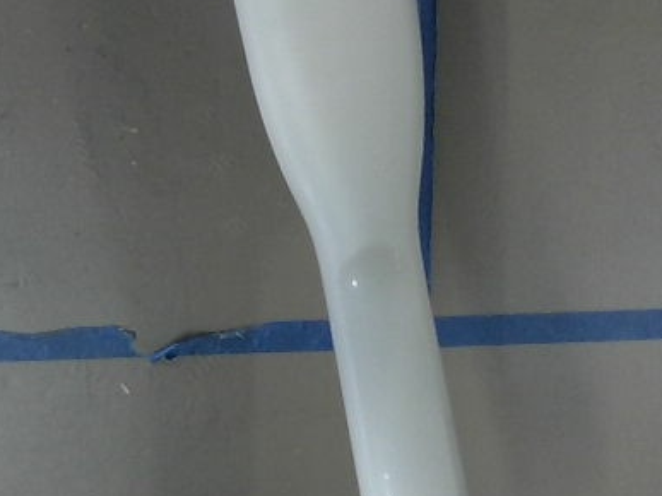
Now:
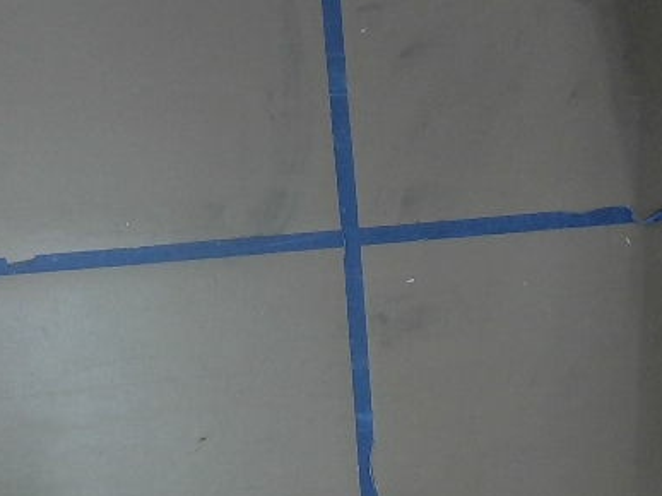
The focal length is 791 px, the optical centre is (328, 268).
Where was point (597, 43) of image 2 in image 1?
[40, 15]
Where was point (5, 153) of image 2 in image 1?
out of view
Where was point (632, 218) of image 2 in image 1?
[129, 348]
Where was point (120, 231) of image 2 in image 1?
out of view
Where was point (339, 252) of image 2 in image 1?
out of view
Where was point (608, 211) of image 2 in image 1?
[82, 334]
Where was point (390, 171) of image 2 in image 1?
out of view
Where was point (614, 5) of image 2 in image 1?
out of view
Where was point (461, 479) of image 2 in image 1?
out of view
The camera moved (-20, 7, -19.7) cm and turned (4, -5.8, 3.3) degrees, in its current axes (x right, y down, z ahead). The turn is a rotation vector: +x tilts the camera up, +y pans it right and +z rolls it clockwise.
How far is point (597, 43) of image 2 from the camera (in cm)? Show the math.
In image 1: (40, 15)
Lens distortion: small
With the camera's turn undone = (40, 15) rotated by (-4, 5.8, -3.3) degrees = (120, 95)
Parallax in x = 120 - 597 = -477 px
Pixels from centre = 120 - 328 = -208 px
Depth = (focal length · move right - pixels from centre · move ahead) / parallax = (791 · (-20) - (-208) · (-19.7)) / (-477) = (-15820 - 4097.6) / (-477) = -19917.6 / (-477) = 41.8 cm
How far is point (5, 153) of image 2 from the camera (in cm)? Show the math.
In image 1: out of view, so can't triangulate
Depth by eye ≈ 42.7 cm
